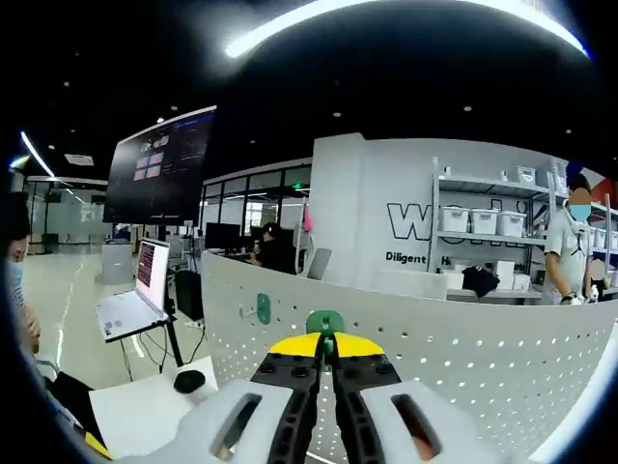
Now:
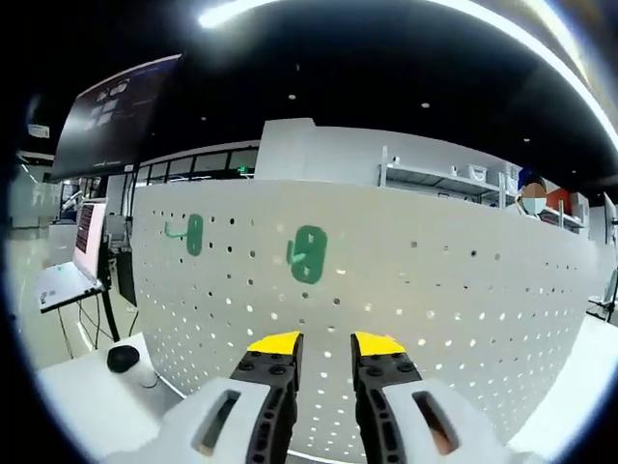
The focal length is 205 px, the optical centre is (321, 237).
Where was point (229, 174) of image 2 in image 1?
[285, 191]
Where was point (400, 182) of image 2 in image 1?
[454, 192]
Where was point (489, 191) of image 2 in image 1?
[539, 194]
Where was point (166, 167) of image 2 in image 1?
[221, 187]
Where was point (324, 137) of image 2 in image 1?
[377, 151]
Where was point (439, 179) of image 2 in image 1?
[490, 186]
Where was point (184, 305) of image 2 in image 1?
[256, 355]
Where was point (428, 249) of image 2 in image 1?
[440, 343]
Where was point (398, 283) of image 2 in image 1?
[415, 364]
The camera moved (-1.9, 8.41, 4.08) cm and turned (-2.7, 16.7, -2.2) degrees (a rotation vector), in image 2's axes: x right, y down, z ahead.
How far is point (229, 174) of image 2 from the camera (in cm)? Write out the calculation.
Match in image 1: (285, 191)
Lens distortion: too large to triangulate
Estimated depth ≈ 354.3 cm
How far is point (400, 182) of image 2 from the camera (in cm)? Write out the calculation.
Match in image 1: (454, 192)
Lens distortion: too large to triangulate
Estimated depth ≈ 243.3 cm
